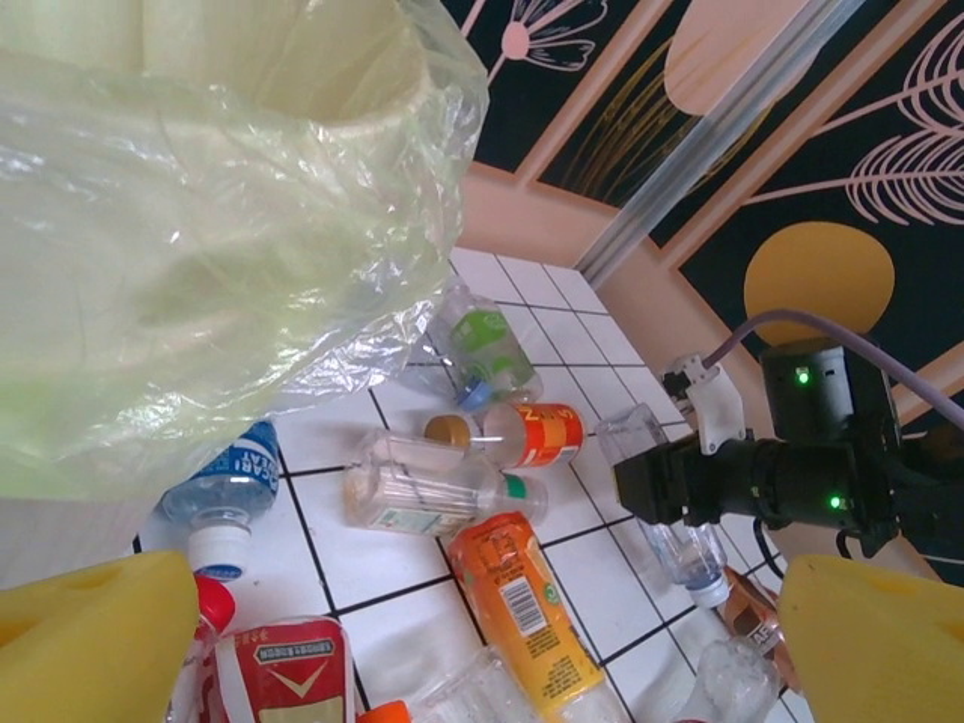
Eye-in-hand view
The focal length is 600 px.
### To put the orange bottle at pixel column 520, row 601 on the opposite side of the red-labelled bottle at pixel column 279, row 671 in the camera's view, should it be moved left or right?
Left.

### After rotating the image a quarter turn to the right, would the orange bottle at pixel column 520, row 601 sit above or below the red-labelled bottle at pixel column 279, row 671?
Below.

